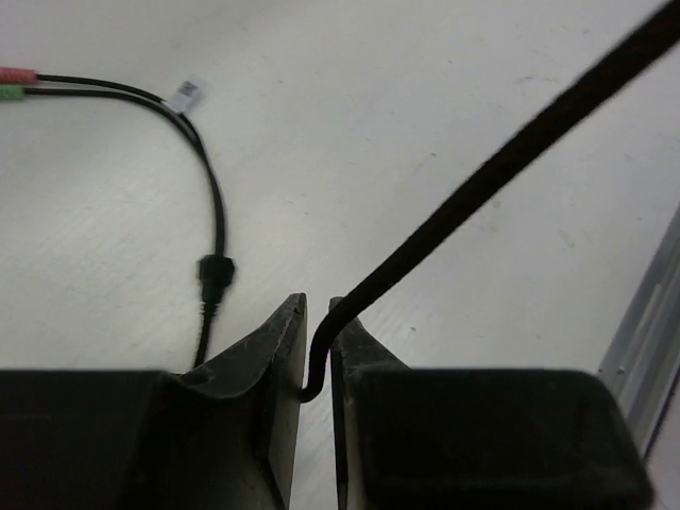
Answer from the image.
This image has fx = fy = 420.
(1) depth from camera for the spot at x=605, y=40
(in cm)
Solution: approx. 32.0 centimeters
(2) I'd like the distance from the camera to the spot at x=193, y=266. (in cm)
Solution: approx. 19.7 centimeters
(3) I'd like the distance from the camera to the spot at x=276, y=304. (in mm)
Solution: approx. 203 millimeters
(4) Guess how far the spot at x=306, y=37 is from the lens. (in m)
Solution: approx. 0.249 meters
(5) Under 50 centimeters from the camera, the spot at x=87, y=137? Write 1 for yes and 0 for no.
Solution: 1
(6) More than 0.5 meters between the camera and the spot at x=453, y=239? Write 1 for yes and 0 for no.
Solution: 0
